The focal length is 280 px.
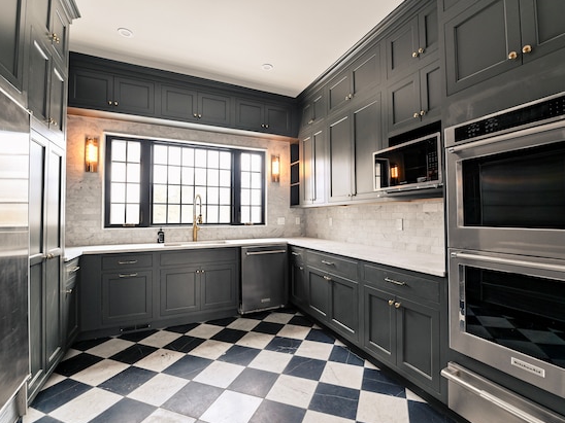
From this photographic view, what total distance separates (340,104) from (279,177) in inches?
62.4

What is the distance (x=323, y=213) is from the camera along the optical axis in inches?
163

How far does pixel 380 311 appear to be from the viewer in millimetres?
2196

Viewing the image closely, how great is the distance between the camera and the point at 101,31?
277 cm

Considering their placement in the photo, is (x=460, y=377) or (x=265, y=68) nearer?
(x=460, y=377)

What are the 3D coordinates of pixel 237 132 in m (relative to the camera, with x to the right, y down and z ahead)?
(-0.61, -1.10, 3.97)

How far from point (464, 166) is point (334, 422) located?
5.45ft

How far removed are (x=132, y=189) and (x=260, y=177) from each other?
5.71 feet

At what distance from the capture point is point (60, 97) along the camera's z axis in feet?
7.65

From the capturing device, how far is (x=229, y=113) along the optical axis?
149 inches

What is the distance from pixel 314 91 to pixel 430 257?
8.43 feet

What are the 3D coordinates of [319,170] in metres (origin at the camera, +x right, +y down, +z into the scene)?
(0.48, -0.53, 3.65)

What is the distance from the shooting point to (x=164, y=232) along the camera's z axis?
3752 mm

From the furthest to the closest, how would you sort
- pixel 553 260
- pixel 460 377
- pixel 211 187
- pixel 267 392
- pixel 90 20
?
pixel 211 187
pixel 90 20
pixel 267 392
pixel 460 377
pixel 553 260

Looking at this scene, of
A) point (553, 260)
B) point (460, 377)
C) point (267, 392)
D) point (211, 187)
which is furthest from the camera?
point (211, 187)

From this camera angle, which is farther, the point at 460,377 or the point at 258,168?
the point at 258,168

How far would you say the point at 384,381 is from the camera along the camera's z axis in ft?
6.86

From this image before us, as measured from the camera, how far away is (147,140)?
373 cm

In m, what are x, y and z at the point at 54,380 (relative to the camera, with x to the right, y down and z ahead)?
(-1.69, 1.26, 2.19)

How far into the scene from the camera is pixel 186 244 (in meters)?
3.53

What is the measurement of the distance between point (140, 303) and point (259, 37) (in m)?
3.01

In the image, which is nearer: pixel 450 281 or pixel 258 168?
pixel 450 281

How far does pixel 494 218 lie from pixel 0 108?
2341 millimetres
